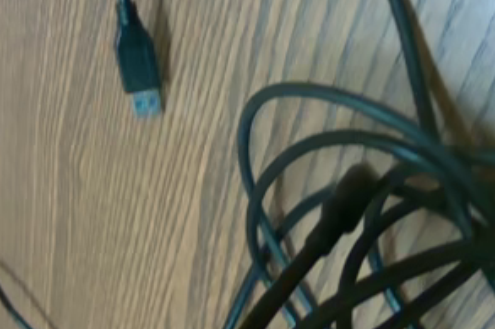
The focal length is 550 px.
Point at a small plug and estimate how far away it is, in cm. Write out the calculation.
Position in the image: (137, 58)
Edge pixels: (124, 5), (148, 115)
Size in the image = sqrt((148 - 124)^2 + (115 - 5)^2) = 113 px
Actual size: about 4.6 cm
Distance = focal length * actual size / size in the image = 550 * 4.6 / 113 = 22.4 cm
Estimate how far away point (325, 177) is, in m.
0.201
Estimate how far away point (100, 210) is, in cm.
29.7
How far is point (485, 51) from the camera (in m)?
0.156
